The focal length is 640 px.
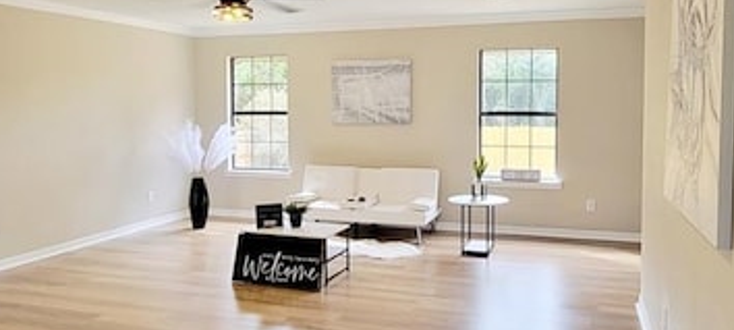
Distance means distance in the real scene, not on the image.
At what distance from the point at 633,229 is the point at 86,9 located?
561 centimetres

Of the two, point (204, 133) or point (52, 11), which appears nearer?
point (52, 11)

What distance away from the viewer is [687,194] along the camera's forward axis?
7.25 ft

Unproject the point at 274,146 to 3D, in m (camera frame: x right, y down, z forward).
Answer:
(-1.08, -0.23, 7.64)

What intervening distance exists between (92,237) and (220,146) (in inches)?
63.2

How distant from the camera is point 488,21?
6391 mm

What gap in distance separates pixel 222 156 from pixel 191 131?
438 millimetres

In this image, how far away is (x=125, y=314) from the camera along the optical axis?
14.1 ft

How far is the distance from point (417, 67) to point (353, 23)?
33.7 inches

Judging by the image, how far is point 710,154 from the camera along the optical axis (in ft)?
6.06

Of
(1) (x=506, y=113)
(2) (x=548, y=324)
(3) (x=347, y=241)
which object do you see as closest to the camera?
(2) (x=548, y=324)

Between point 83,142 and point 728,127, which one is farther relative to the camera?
point 83,142

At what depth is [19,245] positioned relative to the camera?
18.5 feet

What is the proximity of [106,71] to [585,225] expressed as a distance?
4984mm

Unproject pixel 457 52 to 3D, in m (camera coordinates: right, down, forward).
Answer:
(0.94, -1.17, 6.59)

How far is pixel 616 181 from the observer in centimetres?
620

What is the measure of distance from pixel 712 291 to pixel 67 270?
4.91 meters

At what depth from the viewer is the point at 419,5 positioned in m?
5.68

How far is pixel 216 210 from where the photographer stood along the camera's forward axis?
7.88m

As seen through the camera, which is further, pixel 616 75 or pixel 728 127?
pixel 616 75

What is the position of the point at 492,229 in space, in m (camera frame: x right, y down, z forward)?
(1.28, 0.64, 6.51)

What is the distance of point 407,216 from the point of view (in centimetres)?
628

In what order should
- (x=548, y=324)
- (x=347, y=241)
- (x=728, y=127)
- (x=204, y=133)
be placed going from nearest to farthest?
(x=728, y=127) → (x=548, y=324) → (x=347, y=241) → (x=204, y=133)
